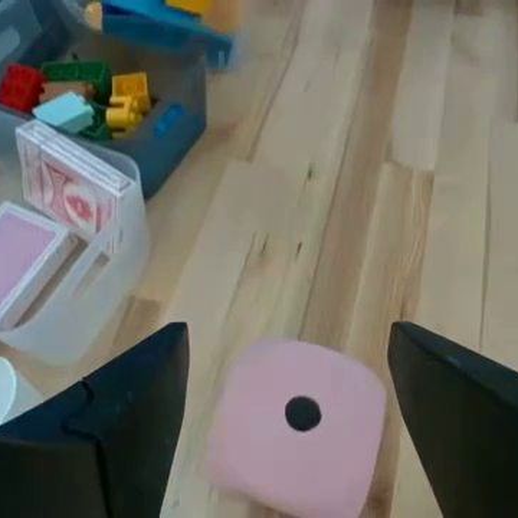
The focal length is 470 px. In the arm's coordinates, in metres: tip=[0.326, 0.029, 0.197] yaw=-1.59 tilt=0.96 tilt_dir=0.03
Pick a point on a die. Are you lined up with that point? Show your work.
Die: pixel (292, 430)
Going straight down, the gripper lands at: (294, 460)
Gap right in the picture ≈ 0.000 m
Gap up in the picture ≈ 0.013 m
Picture right, in the arm's axes = (cos(yaw), sin(yaw)) = (cos(-1.59), sin(-1.59)) = (-0.019, -1.000)
Picture up, in the arm's axes = (-sin(yaw), cos(yaw)) = (1.000, -0.019)
Move = gap right × picture right + gap up × picture up = 0.000 × (-0.019, -1.000) + 0.013 × (1.000, -0.019) = (0.013, 0.000) m
New position = tip + move = (0.326, 0.029) + (0.013, 0.000) = (0.339, 0.029) m
Distance to move = √(0.013² + 0.000²) = 0.013 m
Lined up (within 0.02 m)? 0.013 < 0.02, so yes
